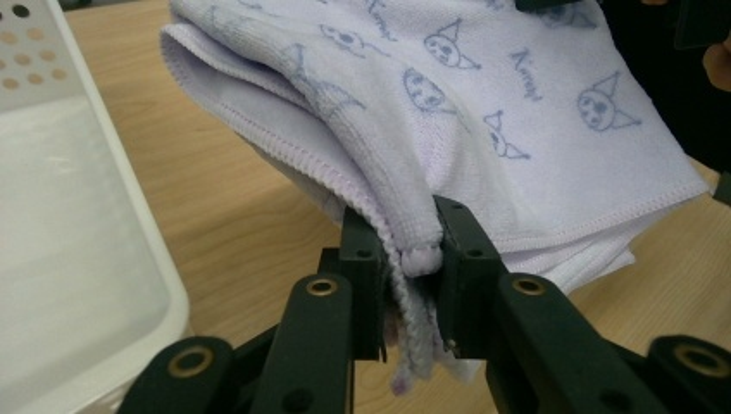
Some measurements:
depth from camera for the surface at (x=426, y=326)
Looks like 93 mm.
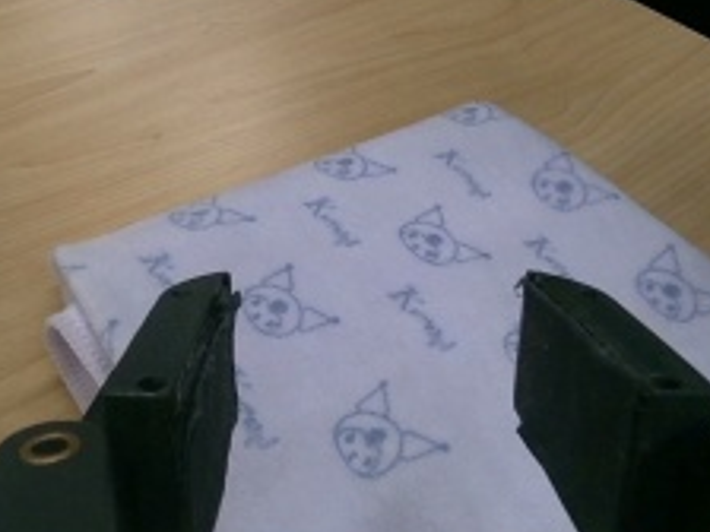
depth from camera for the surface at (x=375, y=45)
Looks like 371 mm.
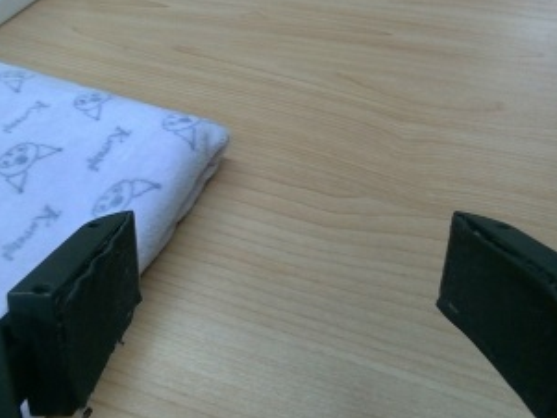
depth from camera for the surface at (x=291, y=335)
Looks like 157 mm.
